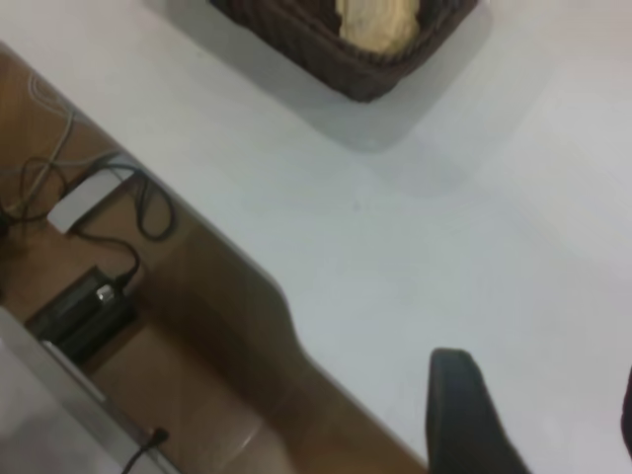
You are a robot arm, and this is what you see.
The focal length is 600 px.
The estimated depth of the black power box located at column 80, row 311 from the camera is 1.252 m.
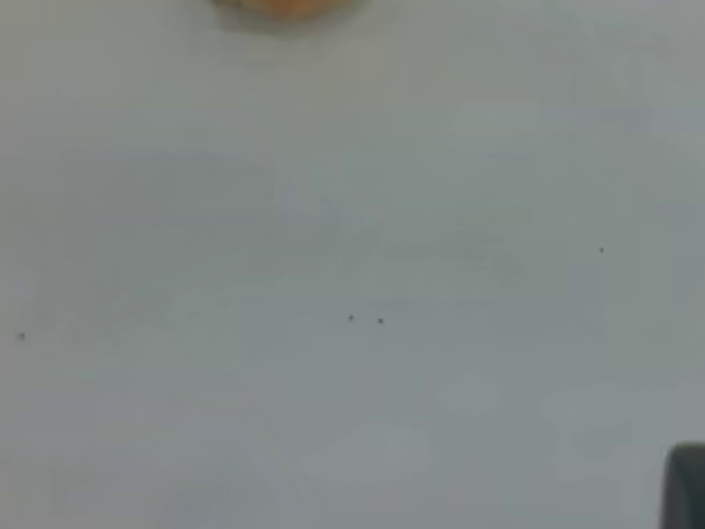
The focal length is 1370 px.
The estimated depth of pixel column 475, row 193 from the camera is 0.461 m.
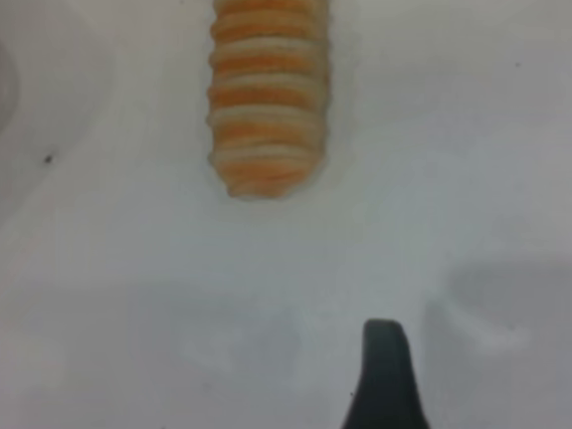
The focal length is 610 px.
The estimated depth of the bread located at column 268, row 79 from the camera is 0.307 m.
